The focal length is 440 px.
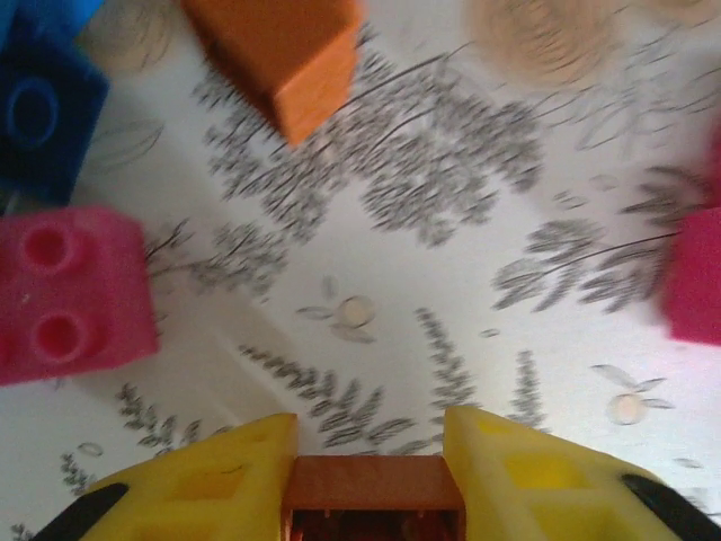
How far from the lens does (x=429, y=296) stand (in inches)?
4.23

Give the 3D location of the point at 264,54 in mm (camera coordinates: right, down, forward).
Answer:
(-17, -37, 75)

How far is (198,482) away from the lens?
73mm

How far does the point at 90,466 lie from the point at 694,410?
0.148 m

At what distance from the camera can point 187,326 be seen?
102 millimetres

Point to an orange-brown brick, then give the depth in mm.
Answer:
(371, 502), 74 mm

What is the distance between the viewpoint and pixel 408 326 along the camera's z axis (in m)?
0.107

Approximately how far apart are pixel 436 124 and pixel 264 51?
0.162 feet

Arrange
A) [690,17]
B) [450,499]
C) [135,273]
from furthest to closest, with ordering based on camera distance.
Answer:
[690,17], [135,273], [450,499]

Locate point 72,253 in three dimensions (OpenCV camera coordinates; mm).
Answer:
(-53, -3, 79)

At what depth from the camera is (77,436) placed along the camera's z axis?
99 mm

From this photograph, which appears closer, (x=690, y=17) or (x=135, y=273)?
(x=135, y=273)

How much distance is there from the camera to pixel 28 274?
3.14 inches

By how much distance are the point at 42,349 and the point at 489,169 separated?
0.336 ft

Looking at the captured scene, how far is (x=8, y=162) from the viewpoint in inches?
3.37

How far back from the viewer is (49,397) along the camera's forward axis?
0.099 meters

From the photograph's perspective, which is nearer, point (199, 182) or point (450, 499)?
point (450, 499)

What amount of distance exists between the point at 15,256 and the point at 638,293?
0.138 metres
